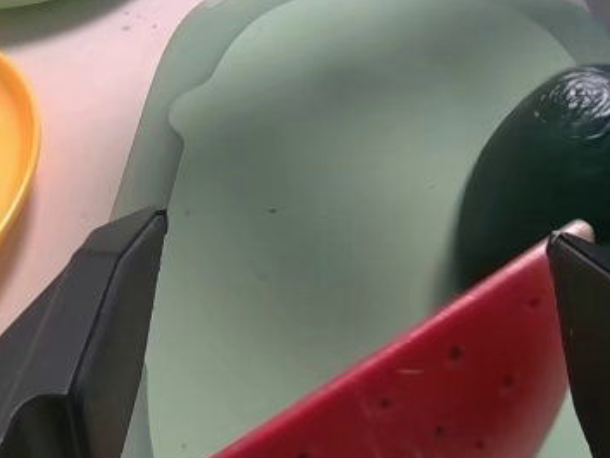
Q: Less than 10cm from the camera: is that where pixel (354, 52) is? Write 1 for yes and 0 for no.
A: 0
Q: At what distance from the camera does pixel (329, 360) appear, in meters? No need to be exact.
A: 0.22
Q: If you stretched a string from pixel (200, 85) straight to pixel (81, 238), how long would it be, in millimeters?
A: 95
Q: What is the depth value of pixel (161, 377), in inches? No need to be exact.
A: 9
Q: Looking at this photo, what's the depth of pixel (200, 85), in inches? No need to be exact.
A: 12
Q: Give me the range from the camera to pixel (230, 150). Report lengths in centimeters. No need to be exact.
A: 28
